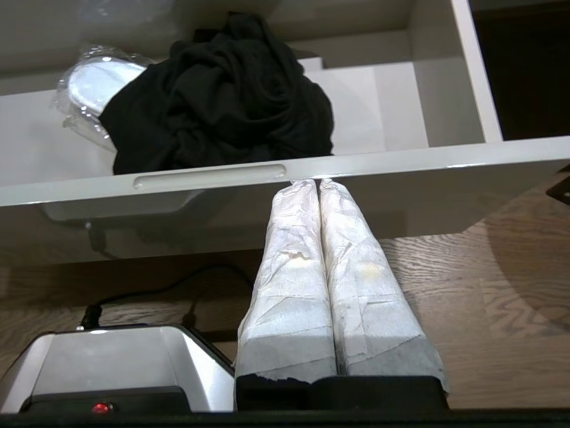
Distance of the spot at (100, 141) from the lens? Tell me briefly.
That's 569 millimeters.
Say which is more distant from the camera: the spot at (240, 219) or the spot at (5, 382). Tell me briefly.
The spot at (5, 382), it's more distant.
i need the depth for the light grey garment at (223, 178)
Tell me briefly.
There isn't a light grey garment in this view.
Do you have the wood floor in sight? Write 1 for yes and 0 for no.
1
